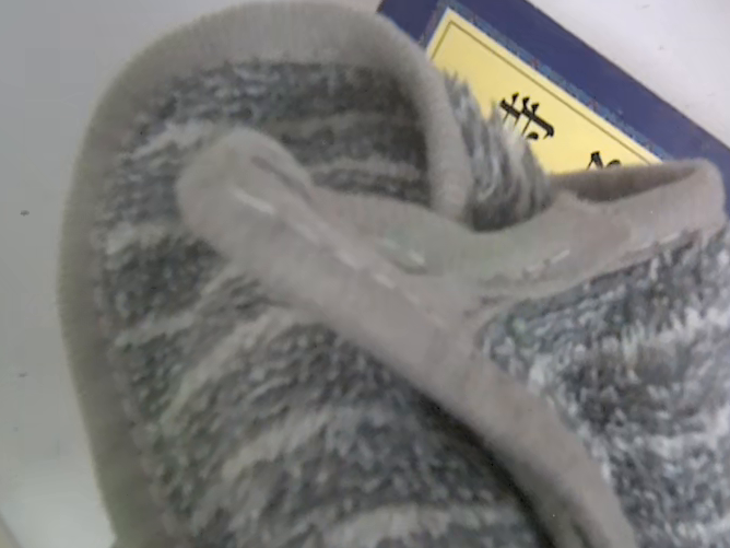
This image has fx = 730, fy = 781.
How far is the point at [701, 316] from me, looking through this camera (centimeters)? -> 7.3cm
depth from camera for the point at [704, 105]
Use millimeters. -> 230mm
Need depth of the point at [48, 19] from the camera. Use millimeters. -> 205mm
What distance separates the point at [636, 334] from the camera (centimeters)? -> 7.3cm
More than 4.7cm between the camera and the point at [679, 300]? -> yes
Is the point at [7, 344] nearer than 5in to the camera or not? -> no
